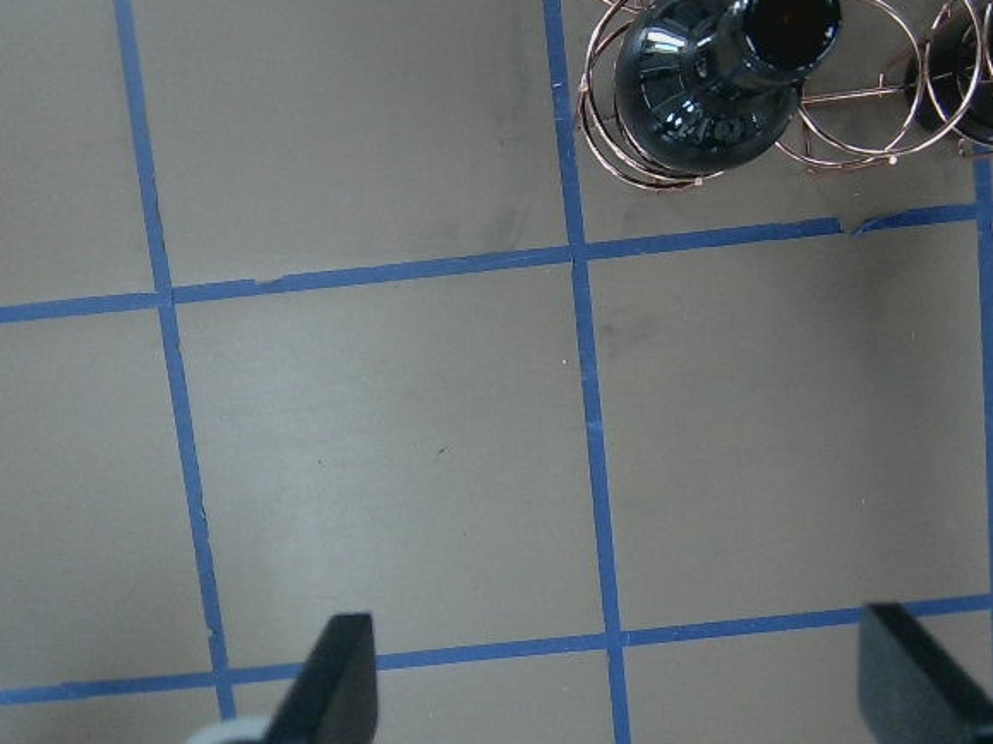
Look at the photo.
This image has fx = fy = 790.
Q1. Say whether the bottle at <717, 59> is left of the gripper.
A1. Nope

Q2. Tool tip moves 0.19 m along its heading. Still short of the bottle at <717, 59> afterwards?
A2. Nope

